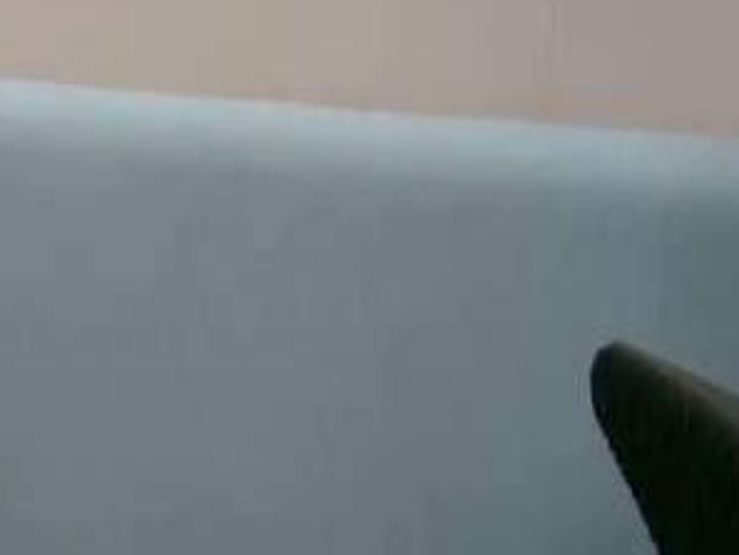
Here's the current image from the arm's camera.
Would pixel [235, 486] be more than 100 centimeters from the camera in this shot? no
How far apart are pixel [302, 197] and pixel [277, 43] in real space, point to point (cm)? 16.3 centimeters
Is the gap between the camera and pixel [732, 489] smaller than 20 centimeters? yes
